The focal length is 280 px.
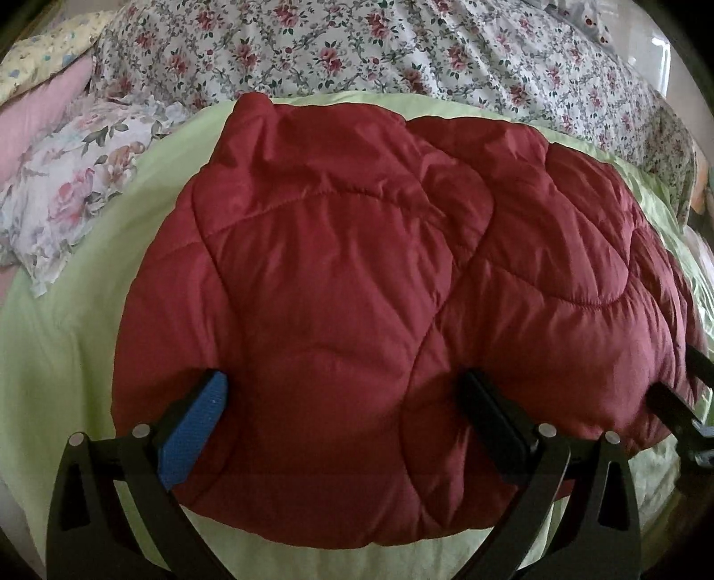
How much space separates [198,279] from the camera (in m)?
0.12

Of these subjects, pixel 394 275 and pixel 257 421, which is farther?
pixel 394 275

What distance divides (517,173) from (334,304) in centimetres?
15.8

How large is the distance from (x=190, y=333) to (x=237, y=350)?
2.4 cm

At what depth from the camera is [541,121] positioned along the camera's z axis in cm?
37.6

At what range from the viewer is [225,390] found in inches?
3.76

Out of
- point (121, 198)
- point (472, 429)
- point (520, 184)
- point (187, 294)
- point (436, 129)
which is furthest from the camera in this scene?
point (121, 198)

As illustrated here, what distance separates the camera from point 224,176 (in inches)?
5.87

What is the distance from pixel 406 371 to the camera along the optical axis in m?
0.10

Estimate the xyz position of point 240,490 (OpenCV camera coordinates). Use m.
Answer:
(-0.039, 0.074, 0.077)

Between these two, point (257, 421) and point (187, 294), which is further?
point (187, 294)

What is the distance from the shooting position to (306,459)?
8.2 centimetres

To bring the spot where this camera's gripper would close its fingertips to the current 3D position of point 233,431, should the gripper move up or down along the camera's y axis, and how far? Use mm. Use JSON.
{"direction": "down", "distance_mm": 19}

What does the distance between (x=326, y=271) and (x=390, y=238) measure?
33 millimetres

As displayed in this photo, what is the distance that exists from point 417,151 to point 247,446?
194mm

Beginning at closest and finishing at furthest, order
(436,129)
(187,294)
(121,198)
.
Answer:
(187,294), (436,129), (121,198)

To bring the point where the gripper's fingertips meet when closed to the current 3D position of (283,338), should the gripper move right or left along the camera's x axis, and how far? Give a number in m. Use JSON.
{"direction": "left", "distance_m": 0.022}

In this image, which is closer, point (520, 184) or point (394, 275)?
point (394, 275)

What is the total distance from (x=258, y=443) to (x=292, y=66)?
51.6 cm

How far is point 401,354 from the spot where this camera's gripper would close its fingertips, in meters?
0.04

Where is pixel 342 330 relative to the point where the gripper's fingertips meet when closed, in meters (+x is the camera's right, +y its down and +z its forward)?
(0.000, -0.021, -0.031)

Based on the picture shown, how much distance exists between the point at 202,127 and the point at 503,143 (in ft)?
1.42

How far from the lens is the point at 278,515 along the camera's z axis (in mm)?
72

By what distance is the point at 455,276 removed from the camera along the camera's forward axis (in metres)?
0.12

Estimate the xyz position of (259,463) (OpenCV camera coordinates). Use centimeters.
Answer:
(-3.1, 6.2, 8.3)

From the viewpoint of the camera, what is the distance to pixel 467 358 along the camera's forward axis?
10.2 centimetres

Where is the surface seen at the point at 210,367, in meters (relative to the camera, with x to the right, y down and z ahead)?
(-0.054, 0.031, 0.100)
